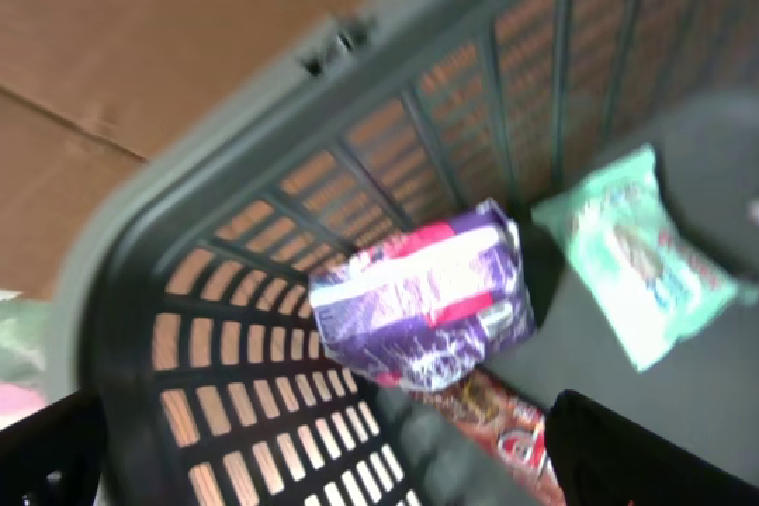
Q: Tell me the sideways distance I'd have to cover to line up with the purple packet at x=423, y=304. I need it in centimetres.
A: 5 right
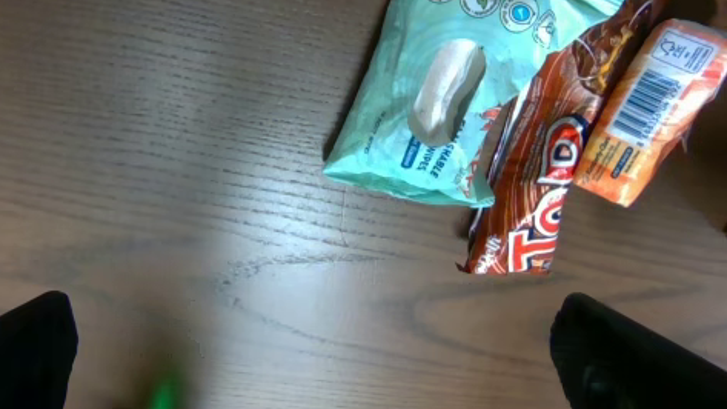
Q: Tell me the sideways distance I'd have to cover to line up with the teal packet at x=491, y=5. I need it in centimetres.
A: 6 right
